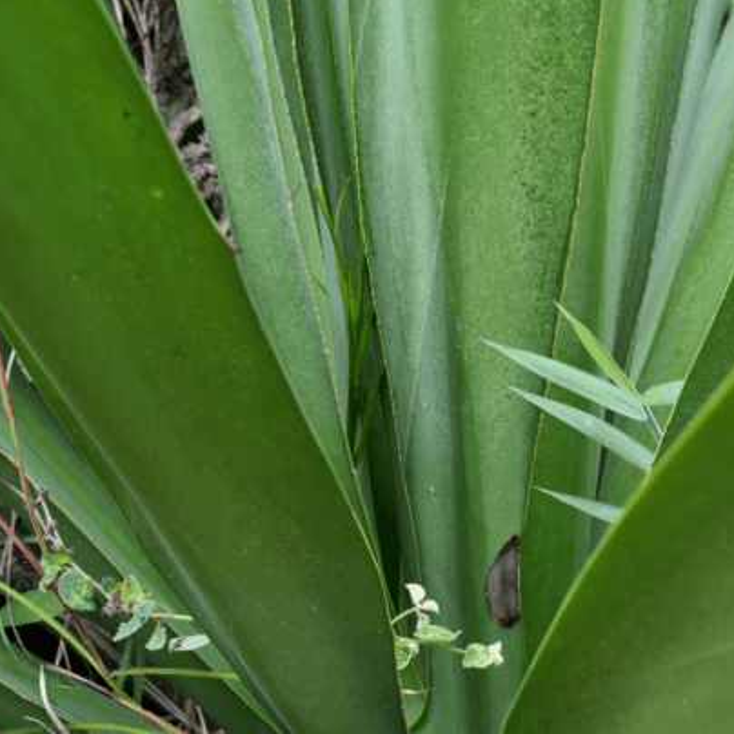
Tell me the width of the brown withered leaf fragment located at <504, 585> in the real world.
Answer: Approximately 1.5 cm.
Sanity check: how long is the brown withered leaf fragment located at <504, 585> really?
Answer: Approximately 4.2 cm.
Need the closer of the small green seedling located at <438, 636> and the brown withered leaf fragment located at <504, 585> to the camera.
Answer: The small green seedling.
